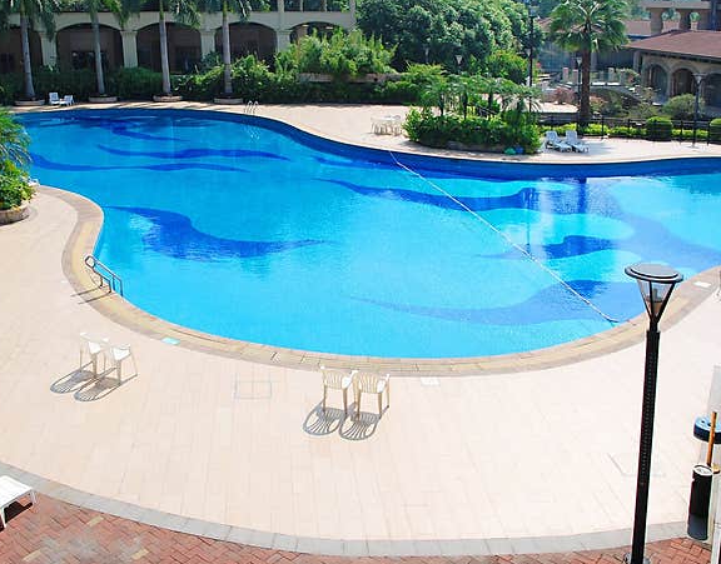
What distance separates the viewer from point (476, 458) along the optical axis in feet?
33.1

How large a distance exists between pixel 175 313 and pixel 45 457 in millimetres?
7148

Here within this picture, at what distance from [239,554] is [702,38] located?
1613 inches

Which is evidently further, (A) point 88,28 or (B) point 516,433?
(A) point 88,28

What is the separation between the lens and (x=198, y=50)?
170ft

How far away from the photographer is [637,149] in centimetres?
3115

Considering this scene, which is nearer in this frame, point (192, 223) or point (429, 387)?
point (429, 387)

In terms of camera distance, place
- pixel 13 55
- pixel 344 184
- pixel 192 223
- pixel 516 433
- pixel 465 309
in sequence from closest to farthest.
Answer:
1. pixel 516 433
2. pixel 465 309
3. pixel 192 223
4. pixel 344 184
5. pixel 13 55

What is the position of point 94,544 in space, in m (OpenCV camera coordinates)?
(-2.61, 2.58, 8.27)

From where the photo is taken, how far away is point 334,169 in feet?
98.7

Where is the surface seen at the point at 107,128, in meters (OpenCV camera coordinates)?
(-11.42, -6.95, 38.45)

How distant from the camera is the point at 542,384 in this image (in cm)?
1208

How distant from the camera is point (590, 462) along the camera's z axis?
10087mm

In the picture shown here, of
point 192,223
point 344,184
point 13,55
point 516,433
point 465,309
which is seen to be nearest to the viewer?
point 516,433

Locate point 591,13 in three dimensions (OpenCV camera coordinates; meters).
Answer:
(8.32, -9.74, 32.45)

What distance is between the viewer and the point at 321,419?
10908 mm

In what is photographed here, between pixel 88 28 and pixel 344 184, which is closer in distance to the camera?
pixel 344 184

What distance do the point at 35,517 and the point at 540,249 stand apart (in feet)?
50.0

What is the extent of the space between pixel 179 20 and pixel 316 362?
34.9 meters

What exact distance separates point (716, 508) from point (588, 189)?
19.5 meters

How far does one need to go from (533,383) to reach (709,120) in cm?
2706

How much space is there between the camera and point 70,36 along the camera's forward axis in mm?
48503

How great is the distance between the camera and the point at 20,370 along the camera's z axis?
12099 millimetres
